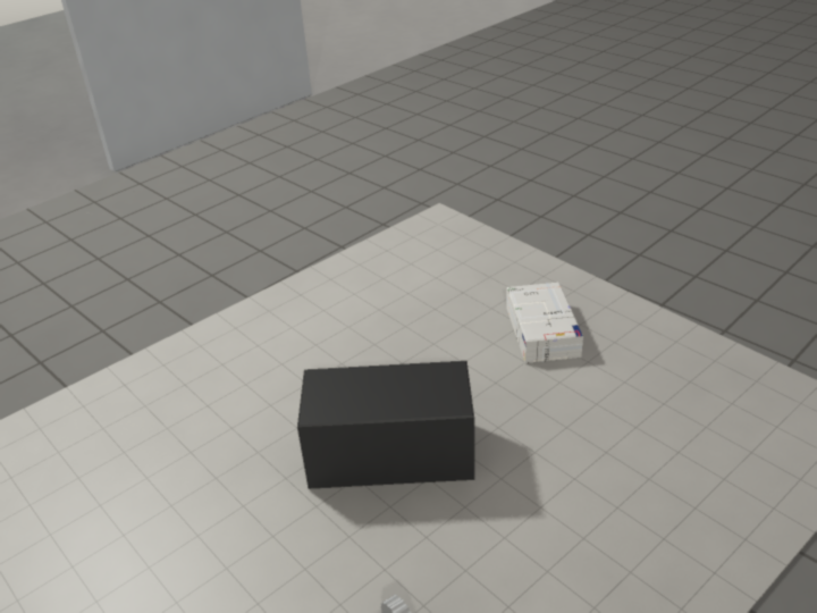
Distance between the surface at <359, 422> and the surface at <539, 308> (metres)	0.155 m
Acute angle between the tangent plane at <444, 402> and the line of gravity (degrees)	90 degrees
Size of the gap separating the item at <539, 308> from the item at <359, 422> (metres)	0.057 m
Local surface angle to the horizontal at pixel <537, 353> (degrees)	90 degrees
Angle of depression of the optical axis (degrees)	36 degrees
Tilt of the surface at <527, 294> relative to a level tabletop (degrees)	0 degrees
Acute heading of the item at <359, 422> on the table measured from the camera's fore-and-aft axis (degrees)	89 degrees
